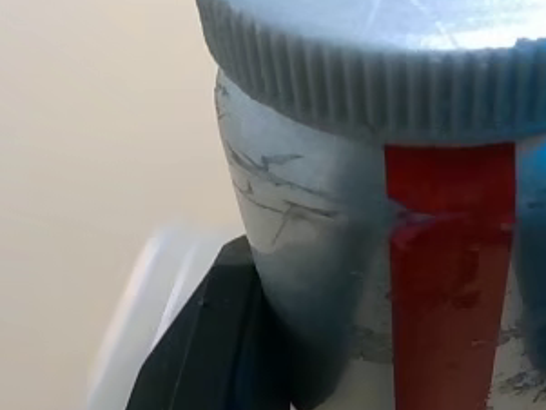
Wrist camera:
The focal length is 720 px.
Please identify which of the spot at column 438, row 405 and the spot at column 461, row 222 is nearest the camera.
the spot at column 461, row 222
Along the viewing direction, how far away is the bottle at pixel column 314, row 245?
about 8.0 cm
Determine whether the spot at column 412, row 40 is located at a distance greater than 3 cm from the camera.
yes
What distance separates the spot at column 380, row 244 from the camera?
about 7.5 cm
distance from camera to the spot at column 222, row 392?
about 8.3 cm
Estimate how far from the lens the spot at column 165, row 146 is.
about 37.6 cm
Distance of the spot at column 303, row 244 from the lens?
about 8.1 cm
